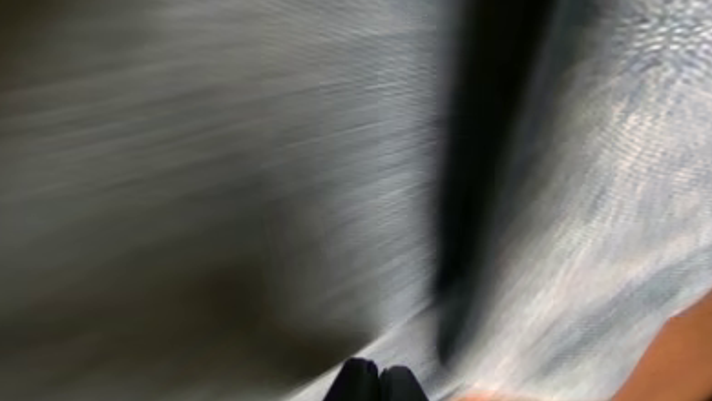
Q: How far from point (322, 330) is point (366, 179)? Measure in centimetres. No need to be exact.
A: 3 cm.
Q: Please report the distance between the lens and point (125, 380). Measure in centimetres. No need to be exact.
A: 9 cm.
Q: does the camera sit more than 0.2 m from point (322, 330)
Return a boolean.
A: False
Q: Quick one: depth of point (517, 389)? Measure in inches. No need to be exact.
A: 7 in.
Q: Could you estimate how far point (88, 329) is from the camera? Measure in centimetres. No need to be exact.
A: 8 cm.
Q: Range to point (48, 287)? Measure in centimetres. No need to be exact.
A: 7 cm.
